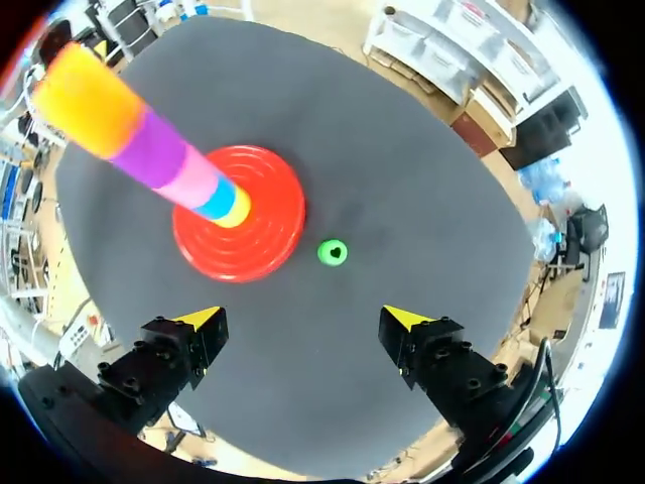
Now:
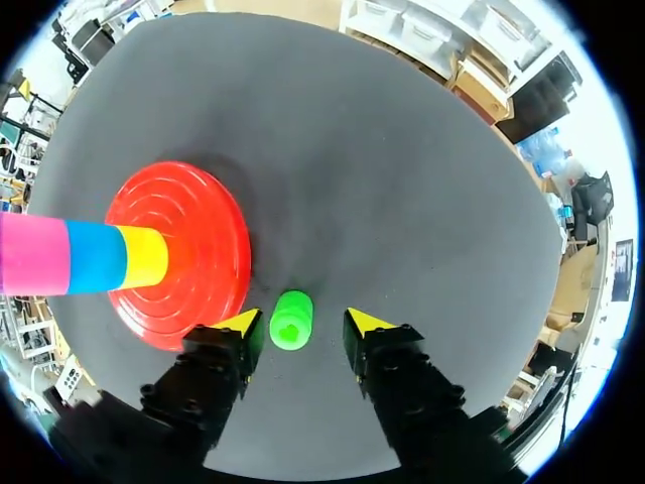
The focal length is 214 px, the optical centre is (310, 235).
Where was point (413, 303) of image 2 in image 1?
[407, 262]
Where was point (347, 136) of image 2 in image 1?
[373, 151]
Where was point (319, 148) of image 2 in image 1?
[356, 156]
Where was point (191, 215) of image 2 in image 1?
[272, 183]
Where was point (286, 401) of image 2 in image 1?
[313, 331]
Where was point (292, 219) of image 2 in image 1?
[336, 197]
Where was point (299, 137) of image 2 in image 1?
[343, 147]
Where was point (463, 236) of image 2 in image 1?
[443, 224]
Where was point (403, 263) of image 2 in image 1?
[401, 234]
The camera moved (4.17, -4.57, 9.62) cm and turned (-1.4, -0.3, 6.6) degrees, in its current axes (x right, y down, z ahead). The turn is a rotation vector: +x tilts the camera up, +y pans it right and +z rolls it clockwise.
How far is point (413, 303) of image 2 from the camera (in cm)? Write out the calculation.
Match in image 1: (407, 262)
Lens distortion: too large to triangulate
Estimated depth ≈ 16.6 cm
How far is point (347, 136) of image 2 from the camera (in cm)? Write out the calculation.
Match in image 1: (373, 151)
Lens distortion: too large to triangulate
Estimated depth ≈ 17.5 cm
